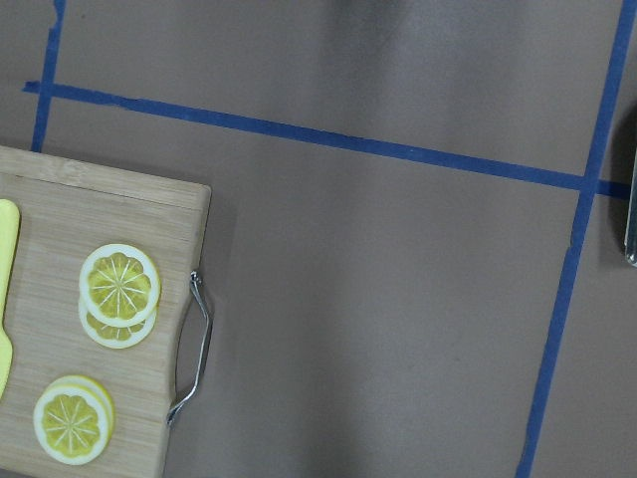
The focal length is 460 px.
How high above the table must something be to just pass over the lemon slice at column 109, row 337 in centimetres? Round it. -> around 2 cm
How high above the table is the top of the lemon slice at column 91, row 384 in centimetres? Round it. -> around 2 cm
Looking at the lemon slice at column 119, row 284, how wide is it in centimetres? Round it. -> around 6 cm
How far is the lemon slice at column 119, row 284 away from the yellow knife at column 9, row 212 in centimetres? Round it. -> around 10 cm
